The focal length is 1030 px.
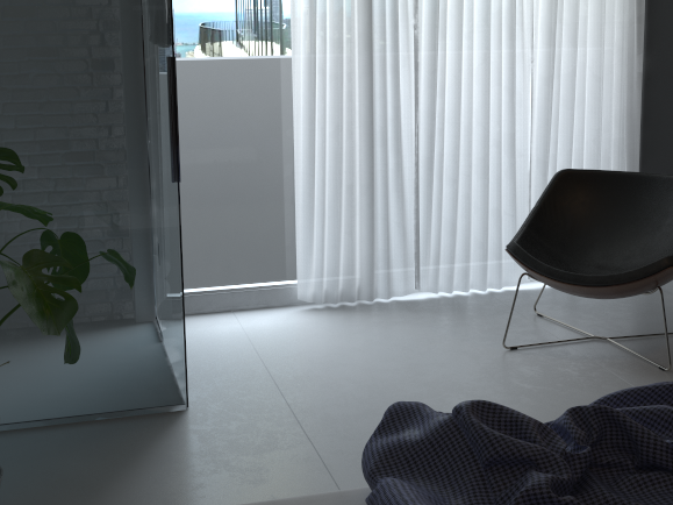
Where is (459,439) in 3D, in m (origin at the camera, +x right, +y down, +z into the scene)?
(0.23, 0.35, 1.97)

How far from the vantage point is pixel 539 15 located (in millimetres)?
5051

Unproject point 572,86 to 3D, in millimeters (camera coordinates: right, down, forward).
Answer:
(1185, -831, 5100)

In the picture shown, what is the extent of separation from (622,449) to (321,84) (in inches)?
122

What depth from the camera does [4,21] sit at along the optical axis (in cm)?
333

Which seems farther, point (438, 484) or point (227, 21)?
point (227, 21)

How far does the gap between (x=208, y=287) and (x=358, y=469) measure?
6.34ft

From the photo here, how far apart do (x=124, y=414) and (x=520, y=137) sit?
2479mm

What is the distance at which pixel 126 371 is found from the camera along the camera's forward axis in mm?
3691

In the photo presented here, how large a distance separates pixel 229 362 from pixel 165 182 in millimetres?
993

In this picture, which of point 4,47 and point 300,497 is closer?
point 300,497

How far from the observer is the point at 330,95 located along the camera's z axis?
485 centimetres

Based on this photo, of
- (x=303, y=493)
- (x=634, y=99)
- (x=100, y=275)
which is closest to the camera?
(x=303, y=493)

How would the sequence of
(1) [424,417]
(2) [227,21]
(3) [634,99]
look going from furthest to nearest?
(3) [634,99]
(2) [227,21]
(1) [424,417]

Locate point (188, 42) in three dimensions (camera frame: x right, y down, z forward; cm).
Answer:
(-68, -97, 472)

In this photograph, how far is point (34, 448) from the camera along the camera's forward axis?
11.4 feet

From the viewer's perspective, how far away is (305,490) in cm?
313

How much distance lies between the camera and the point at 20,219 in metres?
3.48

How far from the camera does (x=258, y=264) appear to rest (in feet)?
16.5

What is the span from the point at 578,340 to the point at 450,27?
1623mm

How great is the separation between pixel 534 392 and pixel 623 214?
116 cm

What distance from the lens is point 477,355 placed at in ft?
14.1

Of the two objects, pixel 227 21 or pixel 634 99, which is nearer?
pixel 227 21
